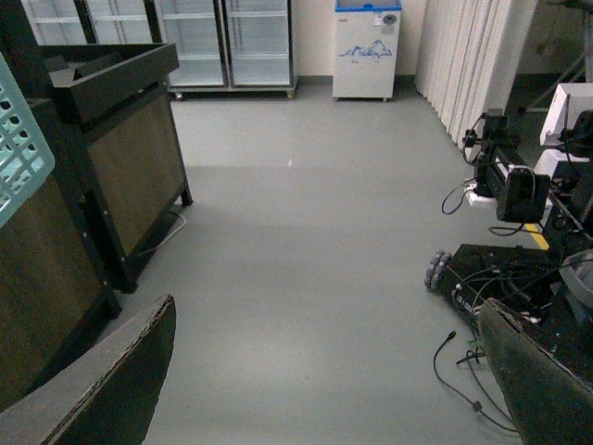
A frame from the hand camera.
camera to the spot at (6, 322) distance pls
Use centimeters.
Answer:
around 78.2 centimeters
Camera distance of the spot at (13, 306) (centimeters)?
Answer:
around 80.1 centimeters
What's the length of the vector from the spot at (523, 330) to the spot at (13, 306) (centimeters)?
Answer:
around 99.6 centimeters
how far away is the spot at (523, 330) from the camera in this shot
Use centimeters.
Answer:
around 8.4 centimeters
